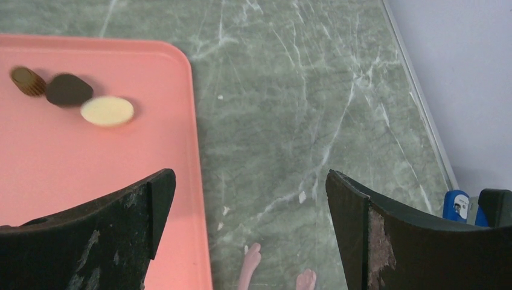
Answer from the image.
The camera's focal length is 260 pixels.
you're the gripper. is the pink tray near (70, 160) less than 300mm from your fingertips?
yes
